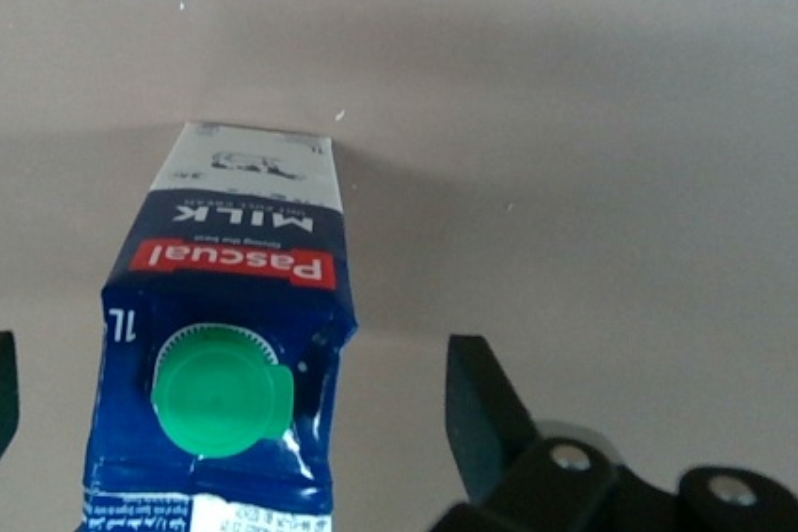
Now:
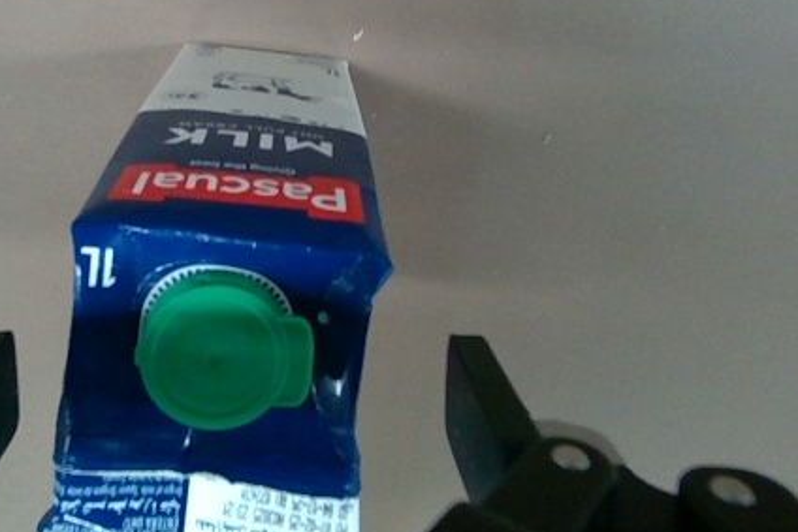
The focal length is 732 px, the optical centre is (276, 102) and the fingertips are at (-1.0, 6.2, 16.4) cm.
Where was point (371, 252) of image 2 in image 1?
[340, 313]
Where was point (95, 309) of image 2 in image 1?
[119, 359]
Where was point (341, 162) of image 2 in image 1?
[319, 236]
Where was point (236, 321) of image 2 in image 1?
[232, 369]
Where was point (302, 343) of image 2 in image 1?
[284, 387]
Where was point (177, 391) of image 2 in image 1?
[185, 427]
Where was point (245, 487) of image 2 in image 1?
[239, 507]
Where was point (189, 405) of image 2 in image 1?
[194, 438]
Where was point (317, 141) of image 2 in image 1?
[299, 218]
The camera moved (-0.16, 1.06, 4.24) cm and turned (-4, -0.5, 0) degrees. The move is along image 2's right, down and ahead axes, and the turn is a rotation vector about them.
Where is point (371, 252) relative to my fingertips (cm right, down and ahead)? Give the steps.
In image 1: (340, 313)
Lens distortion: small
With the camera's turn undone = (340, 313) rotated by (4, 0.5, 0) degrees = (345, 259)
Shift in x = 345 - 371 = -26 px
Pixels from centre = 345 - 276 = 69 px
Depth = (focal length * move right - pixels from centre * move ahead) / shift = (732 * (-0.16) - 69 * 4.24) / (-26) = (-117.12 - 292.56) / (-26) = -409.68 / (-26) = 15.8 cm
Right of the camera = (x - centre x) * depth / focal length = (371 - 276) * 15.8 / 732 = 2.1 cm
Down from the camera = (y - centre y) * depth / focal length = (252 - 102) * 15.8 / 732 = 3.2 cm
Offset = (right, down, depth) - fingertips = (2.1, 3.2, 15.8) - (-1.0, 6.2, 16.4) = (3.1, -3.0, -0.6) cm
Between the fingers? no
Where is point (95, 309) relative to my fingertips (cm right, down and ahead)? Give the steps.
In image 1: (119, 359)
Lens distortion: small
With the camera's turn undone = (119, 359) rotated by (4, 0.5, 0) degrees = (129, 302)
Shift in x = 129 - 95 = 34 px
Pixels from centre = 129 - 276 = -147 px
Depth = (focal length * move right - pixels from centre * move ahead) / shift = (732 * (-0.16) - (-147) * 4.24) / 34 = (-117.12 - (-623.28)) / 34 = 506.16 / 34 = 14.9 cm
Right of the camera = (x - centre x) * depth / focal length = (95 - 276) * 14.9 / 732 = -3.7 cm
Down from the camera = (y - centre y) * depth / focal length = (309 - 102) * 14.9 / 732 = 4.2 cm
Offset = (right, down, depth) - fingertips = (-3.7, 4.2, 14.9) - (-1.0, 6.2, 16.4) = (-2.7, -2.0, -1.5) cm
Between the fingers? no
